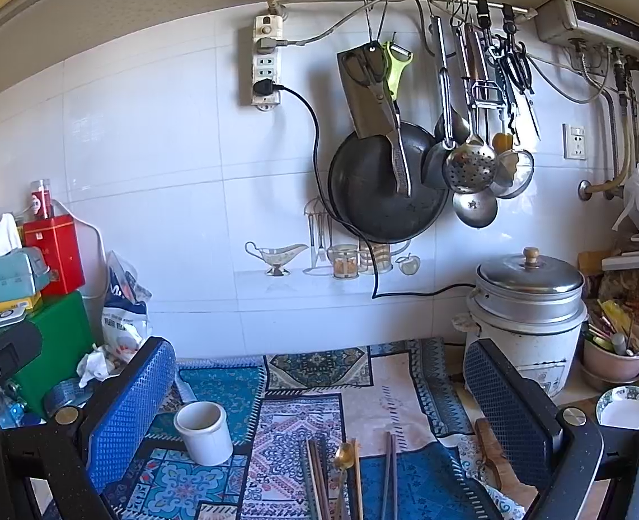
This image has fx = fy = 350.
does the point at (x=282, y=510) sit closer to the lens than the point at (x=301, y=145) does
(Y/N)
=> Y
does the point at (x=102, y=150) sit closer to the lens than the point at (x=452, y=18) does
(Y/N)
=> N
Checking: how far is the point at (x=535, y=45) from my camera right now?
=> roughly 56.9 cm
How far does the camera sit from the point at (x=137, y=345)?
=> roughly 65.1 cm
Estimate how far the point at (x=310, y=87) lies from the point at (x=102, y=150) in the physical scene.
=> roughly 49.5 cm
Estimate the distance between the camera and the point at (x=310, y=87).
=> roughly 62.3 cm
